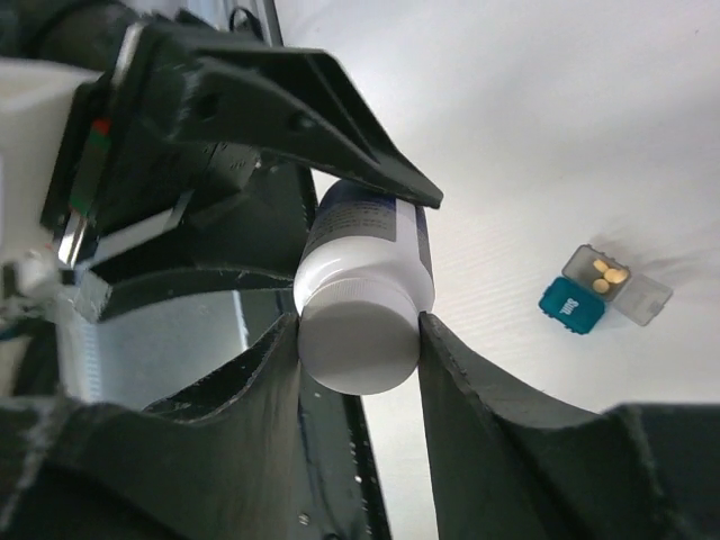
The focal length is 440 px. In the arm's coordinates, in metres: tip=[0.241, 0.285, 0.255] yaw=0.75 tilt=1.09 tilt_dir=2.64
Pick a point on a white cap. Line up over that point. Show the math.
White cap: at (358, 340)
Where the gripper would land: (361, 322)
Gap right in the picture ≈ 0.008 m
Gap up in the picture ≈ -0.005 m
Picture right, in the arm's axes = (cos(yaw), sin(yaw)) = (cos(0.75), sin(0.75)) = (0.732, 0.682)
Picture up, in the arm's axes = (-sin(yaw), cos(yaw)) = (-0.682, 0.732)
Move = gap right · picture right + gap up · picture up = 0.008 · (0.732, 0.682) + (-0.005) · (-0.682, 0.732) = (0.009, 0.002) m
Target = tip + move = (0.241, 0.285) + (0.009, 0.002) = (0.250, 0.287) m
Length of the move = √(0.009² + 0.002²) = 0.009 m
Lined up already (within 0.02 m)? 0.009 < 0.02, so yes
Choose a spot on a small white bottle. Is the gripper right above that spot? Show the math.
Small white bottle: at (363, 287)
Where the gripper would land: (361, 322)
Gap right in the picture ≈ 0.011 m
Gap up in the picture ≈ 0.010 m
Picture right, in the arm's axes = (cos(yaw), sin(yaw)) = (cos(0.75), sin(0.75)) = (0.732, 0.682)
Picture up, in the arm's axes = (-sin(yaw), cos(yaw)) = (-0.682, 0.732)
Move = gap right · picture right + gap up · picture up = 0.011 · (0.732, 0.682) + 0.010 · (-0.682, 0.732) = (0.001, 0.015) m
Target = tip + move = (0.241, 0.285) + (0.001, 0.015) = (0.242, 0.300) m
Length of the move = √(0.001² + 0.015²) = 0.015 m
Lined up (within 0.02 m)? 0.015 < 0.02, so yes
